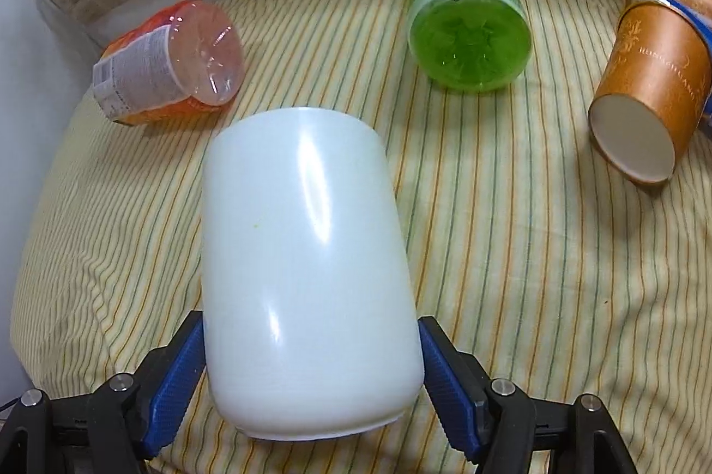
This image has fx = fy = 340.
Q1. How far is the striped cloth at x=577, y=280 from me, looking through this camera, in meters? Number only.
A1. 0.109

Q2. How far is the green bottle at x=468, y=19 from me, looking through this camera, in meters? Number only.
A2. 0.119

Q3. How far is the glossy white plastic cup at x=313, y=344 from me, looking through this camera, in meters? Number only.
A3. 0.077

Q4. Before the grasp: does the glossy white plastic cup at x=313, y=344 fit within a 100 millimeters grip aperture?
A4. yes

